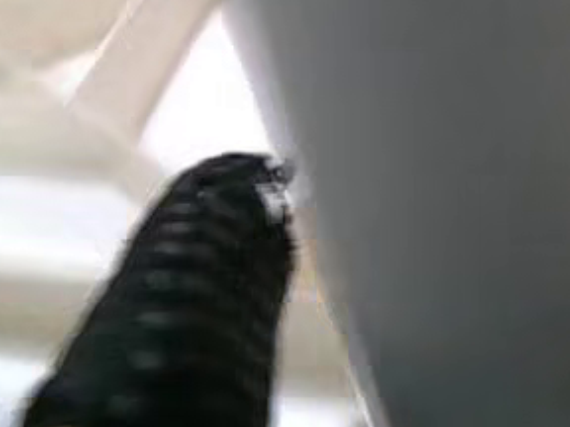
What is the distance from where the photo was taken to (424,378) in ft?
0.25

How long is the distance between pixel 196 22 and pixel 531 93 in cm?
26.6

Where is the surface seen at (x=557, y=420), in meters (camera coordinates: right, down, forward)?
(0.027, 0.020, 0.078)

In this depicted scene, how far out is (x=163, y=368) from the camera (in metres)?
0.07

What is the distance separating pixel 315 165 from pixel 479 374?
26mm

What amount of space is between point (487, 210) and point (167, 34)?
0.824 ft

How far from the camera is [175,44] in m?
0.30

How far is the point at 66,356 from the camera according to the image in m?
0.08

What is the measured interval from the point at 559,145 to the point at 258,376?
0.122 ft

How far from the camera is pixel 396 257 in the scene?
66 mm

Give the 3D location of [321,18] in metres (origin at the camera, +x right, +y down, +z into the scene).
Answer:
(0.003, -0.014, 0.057)

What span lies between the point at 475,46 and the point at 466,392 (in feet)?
0.12

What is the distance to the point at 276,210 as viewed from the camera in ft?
0.30

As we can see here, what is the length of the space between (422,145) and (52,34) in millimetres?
270

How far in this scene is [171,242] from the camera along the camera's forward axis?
0.268 feet

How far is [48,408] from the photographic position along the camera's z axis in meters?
0.07

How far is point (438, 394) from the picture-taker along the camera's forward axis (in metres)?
0.08

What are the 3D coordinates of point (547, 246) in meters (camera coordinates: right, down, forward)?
(0.021, 0.003, 0.062)
